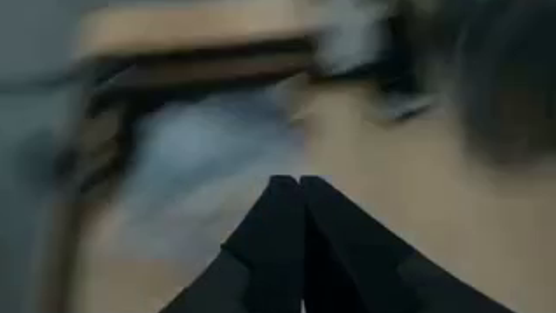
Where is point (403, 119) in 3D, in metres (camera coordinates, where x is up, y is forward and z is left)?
(0.041, 0.622, -0.135)

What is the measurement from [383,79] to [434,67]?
0.063 m

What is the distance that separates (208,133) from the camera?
57.8cm

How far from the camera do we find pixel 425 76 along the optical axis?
0.637 metres

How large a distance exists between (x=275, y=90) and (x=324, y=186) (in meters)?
0.531

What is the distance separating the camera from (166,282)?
51.4 centimetres

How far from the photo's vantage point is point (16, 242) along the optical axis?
4.354ft

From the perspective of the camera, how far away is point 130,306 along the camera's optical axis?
1.646 ft

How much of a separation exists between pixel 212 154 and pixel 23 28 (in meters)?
1.607

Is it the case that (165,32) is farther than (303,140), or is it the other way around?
(165,32)

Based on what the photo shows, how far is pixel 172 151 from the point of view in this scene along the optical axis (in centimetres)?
56.6

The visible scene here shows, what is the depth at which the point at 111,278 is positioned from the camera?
0.518 meters

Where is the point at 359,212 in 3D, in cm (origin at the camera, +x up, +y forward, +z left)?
(-0.8, 8.9, -1.2)

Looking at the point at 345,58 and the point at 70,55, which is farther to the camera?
the point at 70,55

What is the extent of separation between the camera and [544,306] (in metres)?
0.495

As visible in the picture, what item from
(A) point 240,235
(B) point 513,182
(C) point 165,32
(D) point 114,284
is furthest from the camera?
(C) point 165,32

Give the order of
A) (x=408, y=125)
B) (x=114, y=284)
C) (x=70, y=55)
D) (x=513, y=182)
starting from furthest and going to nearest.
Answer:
(x=70, y=55), (x=408, y=125), (x=513, y=182), (x=114, y=284)

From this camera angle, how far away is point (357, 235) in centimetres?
8.1

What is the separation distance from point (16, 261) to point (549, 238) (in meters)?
1.151

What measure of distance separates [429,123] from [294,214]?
1.819 ft

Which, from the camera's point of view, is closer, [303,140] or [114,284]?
[114,284]

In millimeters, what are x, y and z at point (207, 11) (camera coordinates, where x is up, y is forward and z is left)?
(195, 742, 95)

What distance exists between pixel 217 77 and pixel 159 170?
141mm
